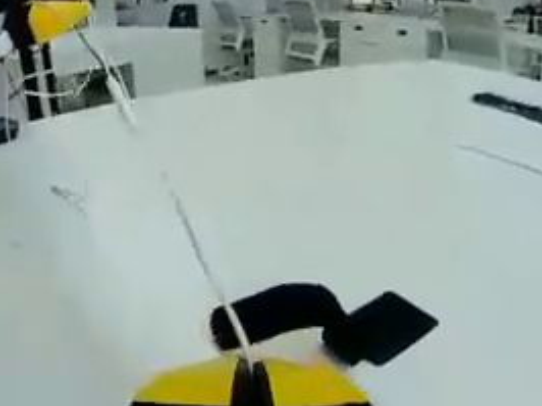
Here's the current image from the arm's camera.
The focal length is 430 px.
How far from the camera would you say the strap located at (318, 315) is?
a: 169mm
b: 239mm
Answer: a
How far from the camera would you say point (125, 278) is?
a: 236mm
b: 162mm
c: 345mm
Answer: a
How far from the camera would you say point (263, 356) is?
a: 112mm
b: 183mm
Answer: b
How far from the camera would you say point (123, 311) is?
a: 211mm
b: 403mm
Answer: a
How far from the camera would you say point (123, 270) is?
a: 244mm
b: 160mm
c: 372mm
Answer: a
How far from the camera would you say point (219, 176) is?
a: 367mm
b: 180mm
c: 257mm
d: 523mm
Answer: a
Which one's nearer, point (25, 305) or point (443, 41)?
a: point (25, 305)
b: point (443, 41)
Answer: a
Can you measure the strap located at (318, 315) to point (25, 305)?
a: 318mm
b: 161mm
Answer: b
